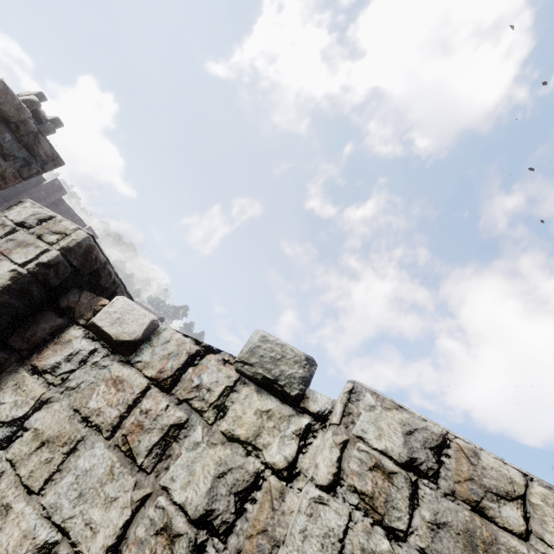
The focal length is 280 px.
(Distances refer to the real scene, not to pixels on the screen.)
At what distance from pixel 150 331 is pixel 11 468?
4.11ft

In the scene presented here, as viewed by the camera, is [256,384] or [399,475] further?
[256,384]

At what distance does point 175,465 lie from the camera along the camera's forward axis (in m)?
1.96

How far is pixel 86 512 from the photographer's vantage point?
179 centimetres

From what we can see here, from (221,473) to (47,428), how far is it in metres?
1.39

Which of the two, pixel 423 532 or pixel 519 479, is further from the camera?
pixel 519 479

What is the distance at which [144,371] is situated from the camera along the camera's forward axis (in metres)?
2.40

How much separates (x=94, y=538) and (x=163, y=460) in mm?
510

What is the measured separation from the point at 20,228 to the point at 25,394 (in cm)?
183

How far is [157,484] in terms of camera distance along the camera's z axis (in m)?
1.89

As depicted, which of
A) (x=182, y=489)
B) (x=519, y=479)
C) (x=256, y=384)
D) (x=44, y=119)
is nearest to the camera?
(x=519, y=479)

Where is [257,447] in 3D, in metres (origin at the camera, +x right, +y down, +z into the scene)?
(-0.14, 1.25, 2.03)

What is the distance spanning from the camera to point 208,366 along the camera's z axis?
2434 mm

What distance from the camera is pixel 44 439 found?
205 centimetres

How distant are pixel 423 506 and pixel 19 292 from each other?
11.7 feet

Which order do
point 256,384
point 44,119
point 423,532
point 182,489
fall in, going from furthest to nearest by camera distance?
1. point 44,119
2. point 256,384
3. point 182,489
4. point 423,532

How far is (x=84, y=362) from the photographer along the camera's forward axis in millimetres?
2449

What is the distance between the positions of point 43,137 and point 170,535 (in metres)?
6.11

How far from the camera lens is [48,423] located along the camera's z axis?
2125mm

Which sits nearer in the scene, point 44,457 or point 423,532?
point 423,532

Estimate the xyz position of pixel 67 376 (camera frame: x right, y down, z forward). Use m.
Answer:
(-1.79, 0.85, 2.37)

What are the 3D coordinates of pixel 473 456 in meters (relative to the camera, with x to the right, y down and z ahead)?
(1.19, 1.09, 1.67)

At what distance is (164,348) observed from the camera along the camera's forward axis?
254cm
